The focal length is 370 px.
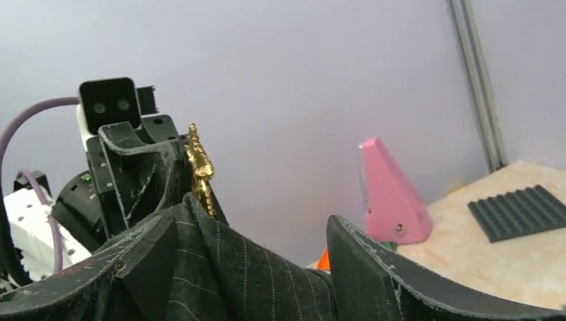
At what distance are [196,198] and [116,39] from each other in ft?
1.967

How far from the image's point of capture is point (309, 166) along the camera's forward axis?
786 millimetres

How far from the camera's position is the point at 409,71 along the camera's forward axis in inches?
31.53

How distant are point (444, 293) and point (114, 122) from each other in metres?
0.262

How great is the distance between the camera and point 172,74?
0.685m

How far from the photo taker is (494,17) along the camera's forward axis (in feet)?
2.445

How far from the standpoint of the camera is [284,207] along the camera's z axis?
2.593ft

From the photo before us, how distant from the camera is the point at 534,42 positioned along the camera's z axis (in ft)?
2.268

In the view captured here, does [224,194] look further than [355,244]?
Yes

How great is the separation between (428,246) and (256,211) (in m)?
0.335

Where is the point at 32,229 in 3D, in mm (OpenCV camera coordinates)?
(-266, 73, 374)

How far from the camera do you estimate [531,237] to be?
0.603m

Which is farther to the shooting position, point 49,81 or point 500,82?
point 500,82

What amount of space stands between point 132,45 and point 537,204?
30.05 inches

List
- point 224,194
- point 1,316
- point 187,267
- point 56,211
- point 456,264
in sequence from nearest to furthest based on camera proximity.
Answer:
point 1,316 → point 187,267 → point 56,211 → point 456,264 → point 224,194

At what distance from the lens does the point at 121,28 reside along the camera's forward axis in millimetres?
647

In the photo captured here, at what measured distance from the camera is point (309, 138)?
77.5 centimetres

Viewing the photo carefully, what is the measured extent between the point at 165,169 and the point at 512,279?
0.552m

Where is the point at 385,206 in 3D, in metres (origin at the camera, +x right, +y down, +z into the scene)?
(0.188, 0.086, 0.699)

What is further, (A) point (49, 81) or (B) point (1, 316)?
(A) point (49, 81)

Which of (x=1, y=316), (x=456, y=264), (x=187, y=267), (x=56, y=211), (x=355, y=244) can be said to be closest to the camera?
(x=1, y=316)

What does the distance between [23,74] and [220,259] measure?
0.676 metres

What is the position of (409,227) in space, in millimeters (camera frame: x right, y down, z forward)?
(231, 123, 694)
